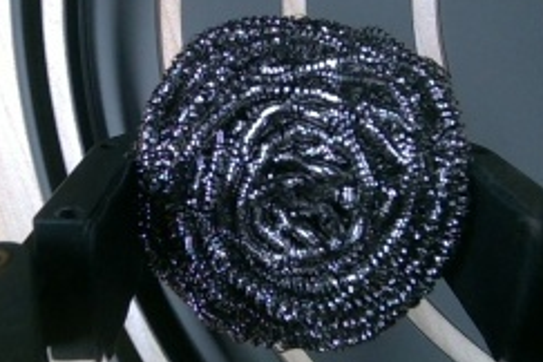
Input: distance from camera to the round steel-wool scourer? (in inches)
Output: 2.5
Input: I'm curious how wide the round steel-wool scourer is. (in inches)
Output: 1.8
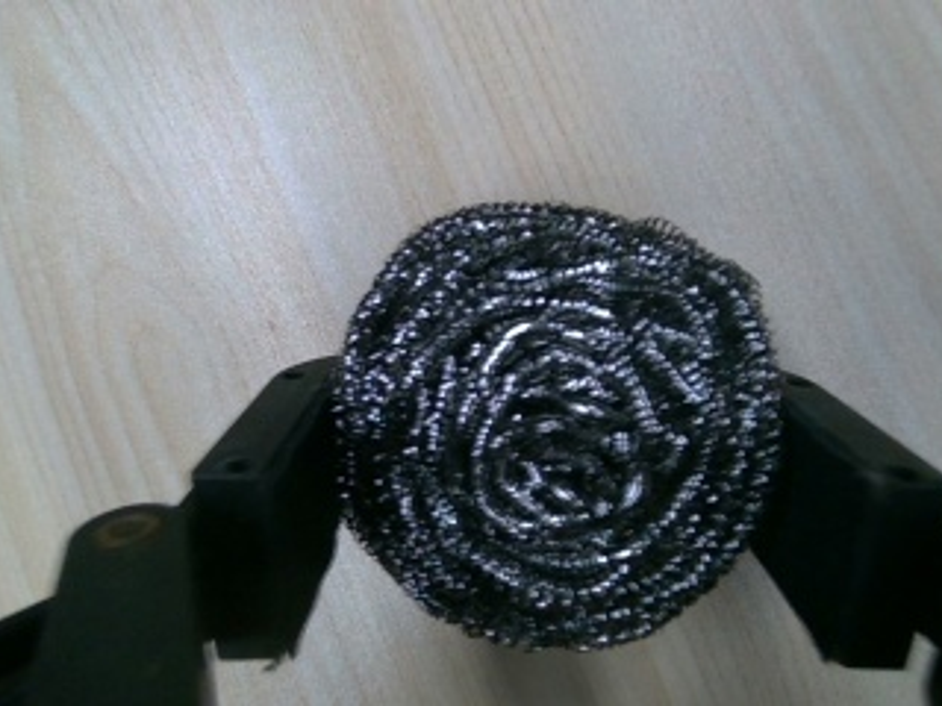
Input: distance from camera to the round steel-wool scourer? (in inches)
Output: 2.5
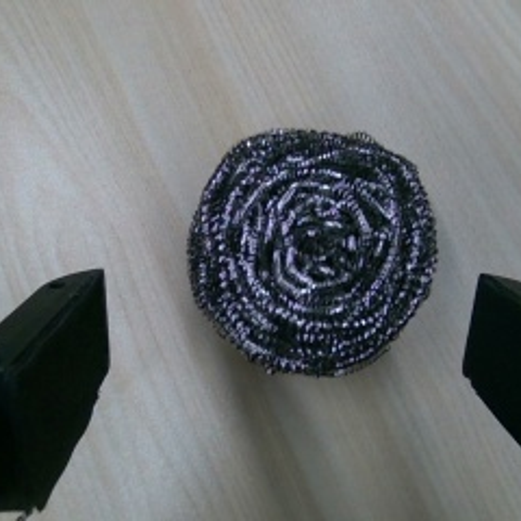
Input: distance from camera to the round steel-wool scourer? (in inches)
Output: 4.0
